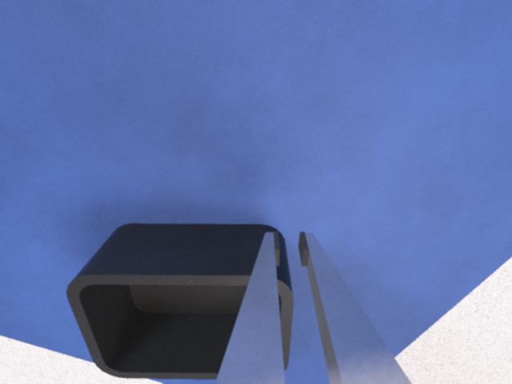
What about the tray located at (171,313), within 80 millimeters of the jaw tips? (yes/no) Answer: no
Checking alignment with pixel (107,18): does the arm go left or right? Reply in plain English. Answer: The lateral correction needed for pixel (107,18) is to the left.
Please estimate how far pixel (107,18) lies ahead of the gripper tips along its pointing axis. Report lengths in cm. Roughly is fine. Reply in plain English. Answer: Moving straight along its axis, the tool tip reaches the level of pixel (107,18) after 4 centimeters.
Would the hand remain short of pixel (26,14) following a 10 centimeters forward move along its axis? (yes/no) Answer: no
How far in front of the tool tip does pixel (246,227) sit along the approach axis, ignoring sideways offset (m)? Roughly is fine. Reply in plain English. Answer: Only counting the approach direction, pixel (246,227) is forward of the fingertip plane by 0.03 meters.
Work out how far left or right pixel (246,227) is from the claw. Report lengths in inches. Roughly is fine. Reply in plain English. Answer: To line the gripper up with pixel (246,227), it needs to move 1 inch left.
